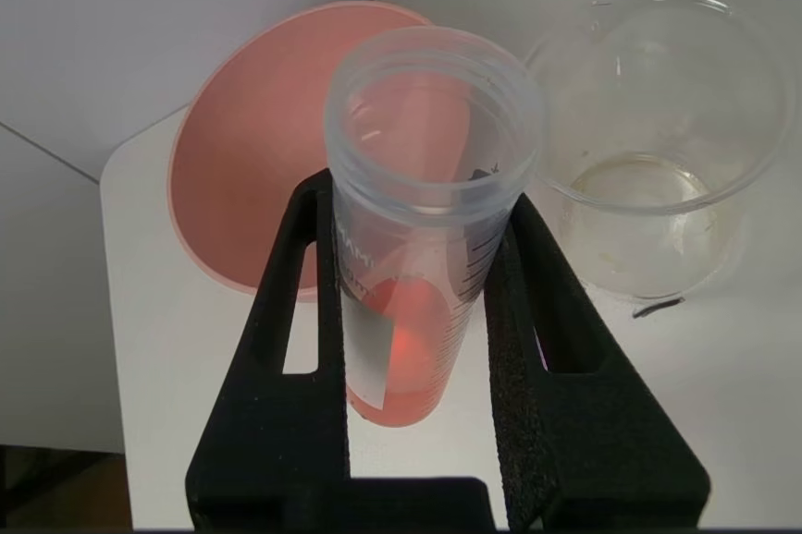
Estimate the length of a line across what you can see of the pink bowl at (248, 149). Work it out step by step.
True size ~ 14.2 cm
Opposite edges: (188, 251), (350, 2)
Apparent size = sqrt((350 - 188)**2 + (251 - 2)**2) = 297 px
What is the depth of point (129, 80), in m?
0.383
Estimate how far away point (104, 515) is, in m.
1.152
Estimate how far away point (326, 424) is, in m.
0.072
